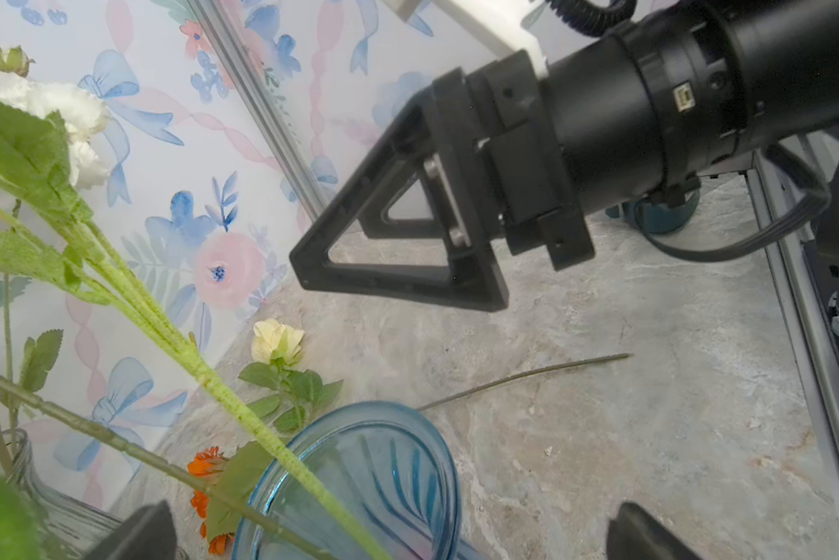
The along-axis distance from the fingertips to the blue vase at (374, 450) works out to 9.4 cm.
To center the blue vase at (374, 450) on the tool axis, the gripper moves 0.8 cm to the left and 8.3 cm down.
